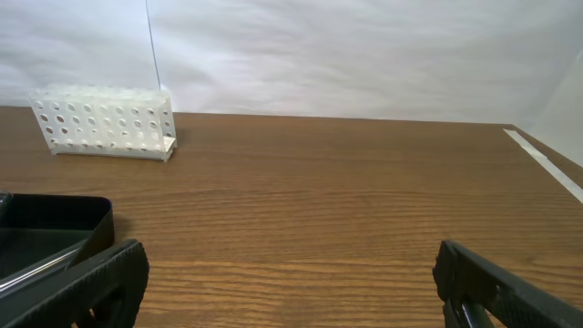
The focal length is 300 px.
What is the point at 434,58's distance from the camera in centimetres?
58.7

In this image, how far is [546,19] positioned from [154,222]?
75.9cm

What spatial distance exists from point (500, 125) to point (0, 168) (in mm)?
931

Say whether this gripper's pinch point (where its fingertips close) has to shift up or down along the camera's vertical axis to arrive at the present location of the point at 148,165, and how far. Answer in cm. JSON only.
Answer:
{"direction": "up", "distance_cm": 3.2}

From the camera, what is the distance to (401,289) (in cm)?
29.1

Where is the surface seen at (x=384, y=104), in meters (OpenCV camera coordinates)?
(0.199, -0.134, 0.636)

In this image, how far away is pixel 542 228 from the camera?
1.263 ft

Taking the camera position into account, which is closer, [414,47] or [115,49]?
[115,49]

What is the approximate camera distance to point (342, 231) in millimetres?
354

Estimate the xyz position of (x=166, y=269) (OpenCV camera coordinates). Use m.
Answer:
(-0.124, 0.101, 0.292)

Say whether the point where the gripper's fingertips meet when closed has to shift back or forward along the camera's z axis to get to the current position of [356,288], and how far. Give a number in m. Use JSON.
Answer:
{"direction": "forward", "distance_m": 0.190}

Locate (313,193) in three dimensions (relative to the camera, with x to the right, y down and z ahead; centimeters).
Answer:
(3.1, 3.7, 41.2)

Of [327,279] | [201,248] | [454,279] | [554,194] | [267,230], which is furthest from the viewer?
[554,194]

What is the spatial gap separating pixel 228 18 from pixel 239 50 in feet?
0.18

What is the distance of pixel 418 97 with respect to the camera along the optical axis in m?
0.63

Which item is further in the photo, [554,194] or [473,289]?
[554,194]

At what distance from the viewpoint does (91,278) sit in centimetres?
7.2

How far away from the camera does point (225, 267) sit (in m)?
0.30

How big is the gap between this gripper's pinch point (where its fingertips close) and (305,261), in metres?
0.23

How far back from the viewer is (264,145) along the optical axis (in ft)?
1.70

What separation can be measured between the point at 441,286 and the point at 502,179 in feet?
1.60

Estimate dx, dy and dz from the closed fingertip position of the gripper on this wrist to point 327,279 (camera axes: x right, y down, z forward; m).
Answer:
(0.035, 0.082, 0.197)

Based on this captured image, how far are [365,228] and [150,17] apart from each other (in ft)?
1.63

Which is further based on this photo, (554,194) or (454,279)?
(554,194)

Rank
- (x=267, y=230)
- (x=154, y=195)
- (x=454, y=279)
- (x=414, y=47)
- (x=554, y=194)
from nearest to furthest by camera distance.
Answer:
(x=454, y=279) < (x=267, y=230) < (x=154, y=195) < (x=554, y=194) < (x=414, y=47)

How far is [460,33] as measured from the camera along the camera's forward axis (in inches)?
22.17

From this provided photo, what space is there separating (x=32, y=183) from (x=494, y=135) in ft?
2.67
